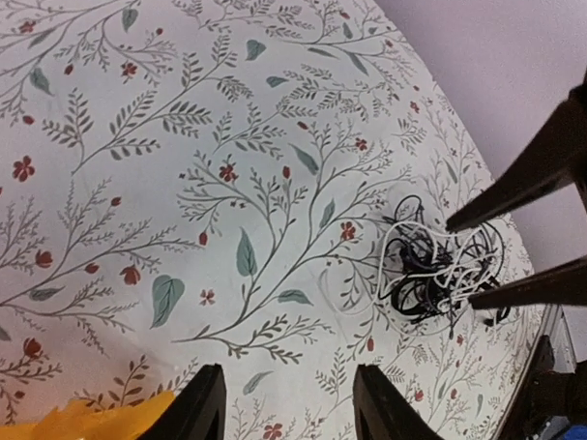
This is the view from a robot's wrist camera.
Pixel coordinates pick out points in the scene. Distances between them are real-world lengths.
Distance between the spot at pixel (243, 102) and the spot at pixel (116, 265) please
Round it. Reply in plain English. Close to 16 cm.
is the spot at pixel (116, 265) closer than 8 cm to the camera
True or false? false
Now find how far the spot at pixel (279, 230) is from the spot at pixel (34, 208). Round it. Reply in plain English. The distance is about 17 cm.
